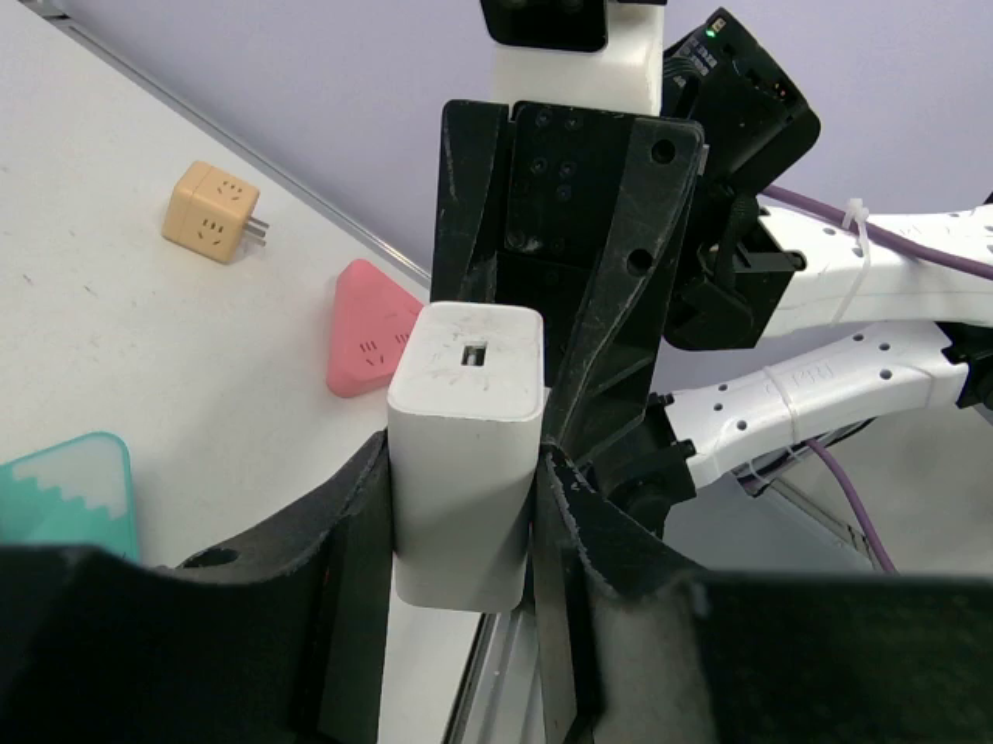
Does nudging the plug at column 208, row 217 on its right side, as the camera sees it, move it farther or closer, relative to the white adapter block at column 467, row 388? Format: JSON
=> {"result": "farther"}
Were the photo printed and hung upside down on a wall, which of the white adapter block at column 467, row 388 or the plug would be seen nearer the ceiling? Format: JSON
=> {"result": "the white adapter block"}
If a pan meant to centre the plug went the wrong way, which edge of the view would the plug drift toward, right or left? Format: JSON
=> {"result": "left"}
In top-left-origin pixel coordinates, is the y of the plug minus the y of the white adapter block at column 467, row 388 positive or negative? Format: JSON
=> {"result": "negative"}
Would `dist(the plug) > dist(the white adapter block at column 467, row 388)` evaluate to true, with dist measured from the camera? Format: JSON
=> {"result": "yes"}
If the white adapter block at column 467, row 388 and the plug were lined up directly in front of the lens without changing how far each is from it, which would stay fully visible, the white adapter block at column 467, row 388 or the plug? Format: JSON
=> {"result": "the white adapter block"}
